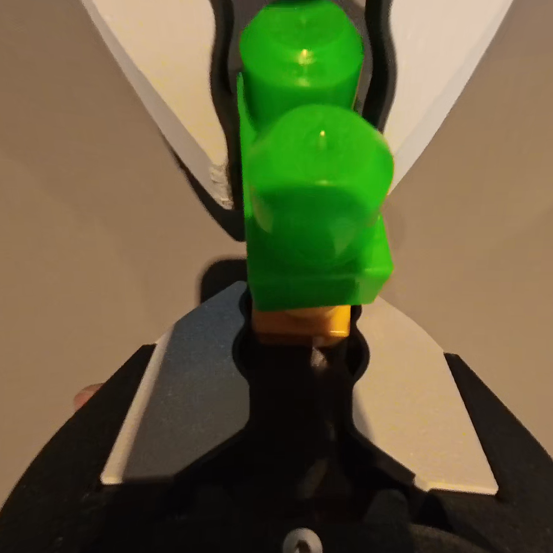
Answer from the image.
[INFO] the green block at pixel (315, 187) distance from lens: 58 millimetres
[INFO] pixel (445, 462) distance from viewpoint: 61 millimetres
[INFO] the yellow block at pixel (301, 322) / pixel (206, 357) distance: 29 millimetres
